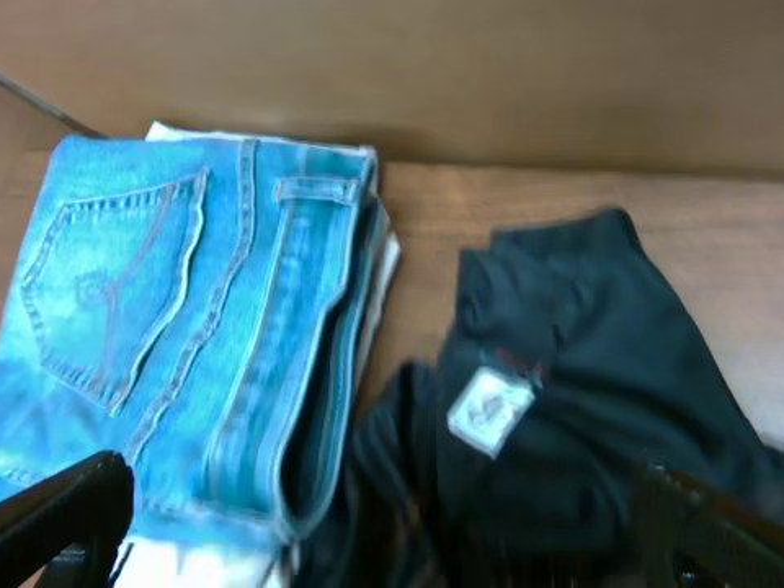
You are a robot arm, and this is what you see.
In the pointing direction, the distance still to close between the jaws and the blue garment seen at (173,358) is 155 mm.
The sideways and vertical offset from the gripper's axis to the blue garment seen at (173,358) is 108 mm left and 74 mm down.
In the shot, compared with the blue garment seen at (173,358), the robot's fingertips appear lower.
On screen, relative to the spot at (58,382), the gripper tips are lower.
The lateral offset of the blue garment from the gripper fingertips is 108 mm left.
